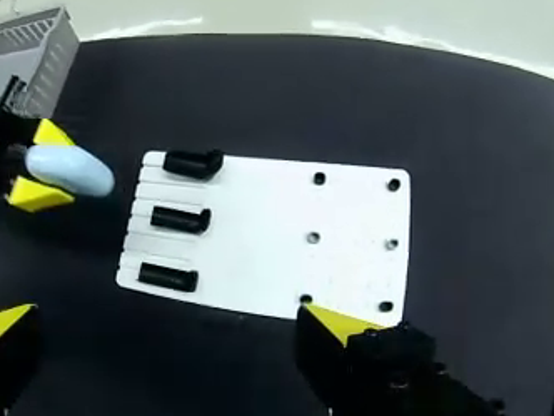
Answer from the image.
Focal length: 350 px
Distance, the stands at (x=179, y=219) to the board at (x=286, y=239)?
A. 107 millimeters
B. 56 millimeters
A
the case at (x=75, y=171) or the board at (x=286, y=239) nearer to camera
A. the board
B. the case
B
If you measured from the camera, would the spot at pixel (x=219, y=22) or the spot at pixel (x=382, y=253) be closer?
A. the spot at pixel (x=382, y=253)
B. the spot at pixel (x=219, y=22)
A
For this photo, is the basket at (x=7, y=57) or the stands at (x=179, y=219) closer to the camera?
A. the stands
B. the basket
A
